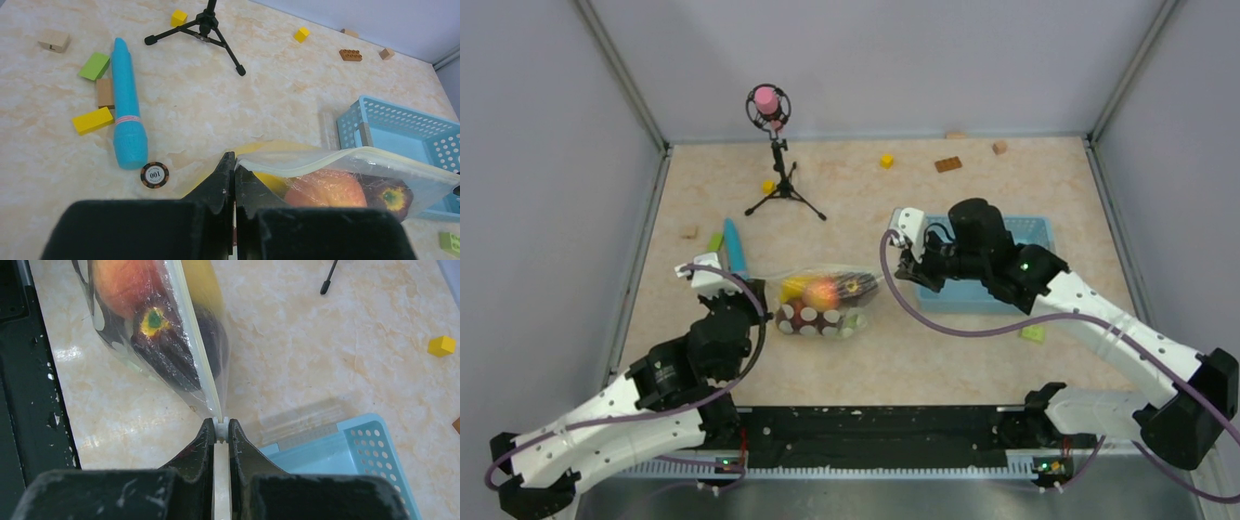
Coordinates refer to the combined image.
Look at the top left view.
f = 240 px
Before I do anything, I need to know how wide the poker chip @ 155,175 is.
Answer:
4.0 centimetres
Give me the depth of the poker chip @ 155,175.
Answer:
34.2 centimetres
